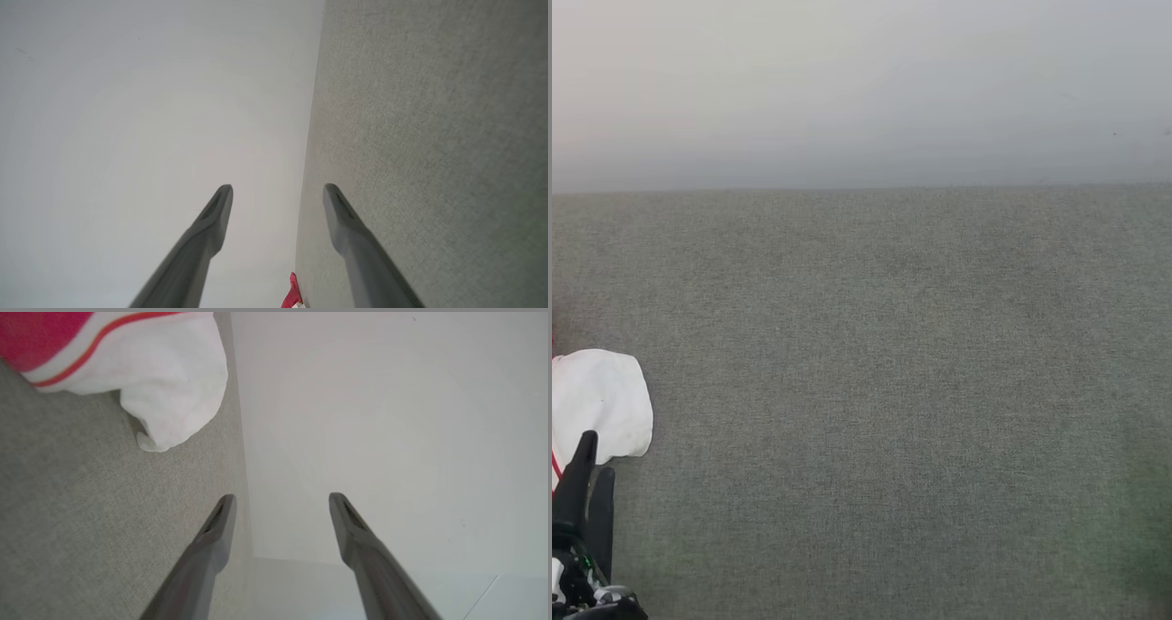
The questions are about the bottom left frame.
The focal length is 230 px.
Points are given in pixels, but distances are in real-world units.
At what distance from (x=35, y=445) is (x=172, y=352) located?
0.291ft

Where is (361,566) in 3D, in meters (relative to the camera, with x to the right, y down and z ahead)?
(0.027, 0.032, 0.071)

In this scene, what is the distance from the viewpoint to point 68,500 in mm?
123

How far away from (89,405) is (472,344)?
603 mm

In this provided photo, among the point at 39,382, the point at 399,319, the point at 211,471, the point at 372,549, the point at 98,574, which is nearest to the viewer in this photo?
the point at 372,549

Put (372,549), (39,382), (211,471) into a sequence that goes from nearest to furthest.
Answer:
(372,549)
(39,382)
(211,471)

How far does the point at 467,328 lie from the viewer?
1.344 ft

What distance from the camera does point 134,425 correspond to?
159 mm

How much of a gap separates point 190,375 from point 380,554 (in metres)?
0.17

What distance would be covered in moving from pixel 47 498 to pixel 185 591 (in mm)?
103

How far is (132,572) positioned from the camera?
169 mm

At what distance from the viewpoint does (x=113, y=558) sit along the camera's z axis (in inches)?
6.02

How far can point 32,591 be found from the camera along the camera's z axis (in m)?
0.11

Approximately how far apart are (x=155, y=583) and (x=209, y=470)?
119mm

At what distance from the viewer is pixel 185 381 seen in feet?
0.56

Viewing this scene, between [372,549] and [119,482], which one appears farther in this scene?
[119,482]

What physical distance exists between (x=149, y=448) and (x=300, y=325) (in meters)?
0.44

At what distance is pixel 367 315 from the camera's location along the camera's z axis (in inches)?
17.09

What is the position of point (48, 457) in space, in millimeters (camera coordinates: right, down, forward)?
(-109, -4, 112)

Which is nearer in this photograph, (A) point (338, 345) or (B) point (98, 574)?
(B) point (98, 574)

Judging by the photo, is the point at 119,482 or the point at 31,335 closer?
the point at 31,335

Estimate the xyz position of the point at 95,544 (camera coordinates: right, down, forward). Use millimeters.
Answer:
(-107, 47, 139)

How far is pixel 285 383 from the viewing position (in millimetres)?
539
